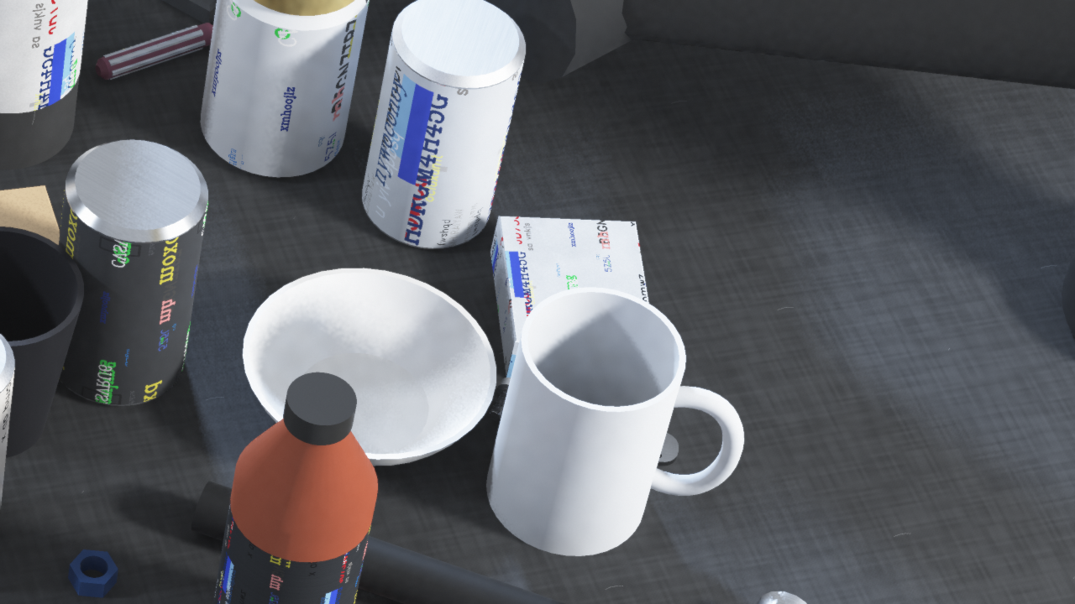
The depth of the mug located at (584, 450) is 1.8 m.
The bottle located at (300, 504) sits 1.6 m from the camera.
The distance between the lens and the nut located at (95, 564) is 1.8 m.
The z-distance from the camera to the can located at (132, 268) is 1.8 m.
Looking through the camera, the spot at pixel (710, 219) is about 2.0 m away.
From the lens, the spot at pixel (265, 443) is about 1.7 m away.
The mug located at (584, 450) and the nut located at (95, 564) are 0.2 m apart.
